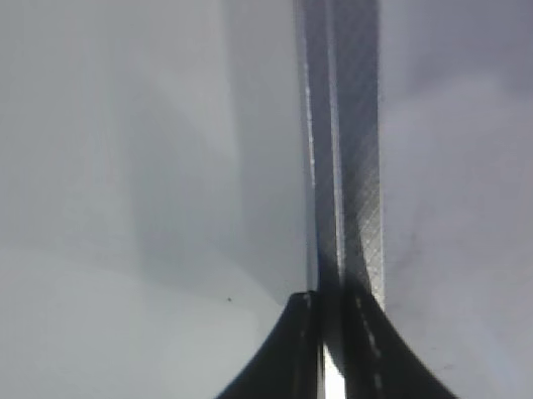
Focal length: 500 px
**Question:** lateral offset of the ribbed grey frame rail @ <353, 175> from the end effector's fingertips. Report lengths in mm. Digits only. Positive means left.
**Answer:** -5

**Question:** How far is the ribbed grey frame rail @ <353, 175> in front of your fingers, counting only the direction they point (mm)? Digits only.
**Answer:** 13

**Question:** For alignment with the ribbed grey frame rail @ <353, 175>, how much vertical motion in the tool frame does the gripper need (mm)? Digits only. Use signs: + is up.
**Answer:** 35

